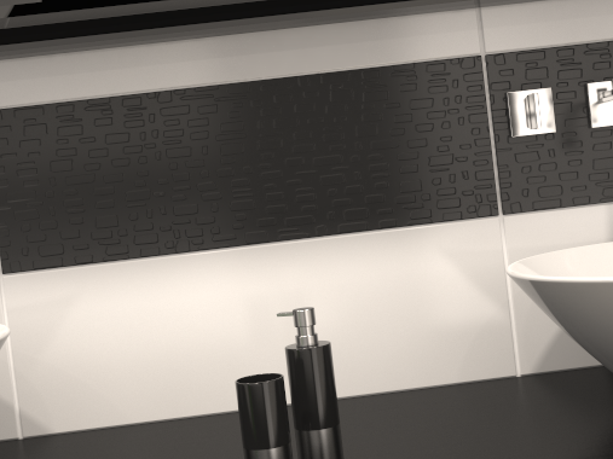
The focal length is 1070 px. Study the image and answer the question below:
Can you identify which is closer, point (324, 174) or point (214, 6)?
point (214, 6)

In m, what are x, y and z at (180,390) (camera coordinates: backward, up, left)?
(-1.83, -0.27, 0.21)

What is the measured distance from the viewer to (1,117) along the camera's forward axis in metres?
1.80

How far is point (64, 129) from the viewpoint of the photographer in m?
1.80

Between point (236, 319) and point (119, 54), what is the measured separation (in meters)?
0.49

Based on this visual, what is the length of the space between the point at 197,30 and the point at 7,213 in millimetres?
445

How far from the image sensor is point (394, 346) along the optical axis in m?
1.84

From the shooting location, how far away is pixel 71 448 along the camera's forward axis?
170 centimetres

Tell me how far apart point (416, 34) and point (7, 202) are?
748mm

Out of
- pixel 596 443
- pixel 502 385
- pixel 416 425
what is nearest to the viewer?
pixel 596 443

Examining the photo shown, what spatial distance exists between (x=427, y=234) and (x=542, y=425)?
44cm

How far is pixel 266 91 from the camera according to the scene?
1815mm

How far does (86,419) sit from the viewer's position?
6.00 ft

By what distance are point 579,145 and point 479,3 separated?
30 cm

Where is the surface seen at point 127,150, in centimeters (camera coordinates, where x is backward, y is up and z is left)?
(-181, 13, 30)

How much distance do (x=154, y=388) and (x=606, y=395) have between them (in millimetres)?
742

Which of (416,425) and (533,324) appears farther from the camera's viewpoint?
(533,324)

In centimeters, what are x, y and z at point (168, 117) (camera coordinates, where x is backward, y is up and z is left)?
(-181, 19, 23)

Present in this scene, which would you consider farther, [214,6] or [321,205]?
[321,205]

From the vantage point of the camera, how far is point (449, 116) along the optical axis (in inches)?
72.0

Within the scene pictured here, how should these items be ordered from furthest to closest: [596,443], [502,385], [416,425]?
[502,385] → [416,425] → [596,443]

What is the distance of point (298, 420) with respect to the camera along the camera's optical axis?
144 centimetres

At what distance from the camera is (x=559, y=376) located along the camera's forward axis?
1.82 metres
